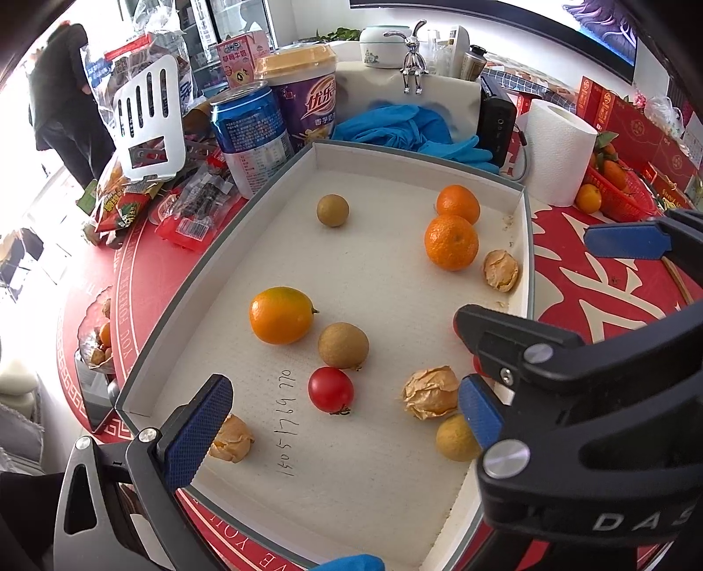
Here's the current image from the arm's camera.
1. Please tell me the depth of the surface at (420,159) as seen from the camera. Use inches. Digits only.
8.2
2. How far is the surface at (154,250) from where the picture was taken? Use inches. Digits only.
9.3
3. Between the surface at (302,259) and the surface at (417,467), which is nearer the lens?
surface at (417,467)
4. camera to the surface at (343,410) longer than camera to the surface at (472,120)? Return a boolean.
False
5. The surface at (411,313) is how far from the camera? Use inches. Digits only.
6.6
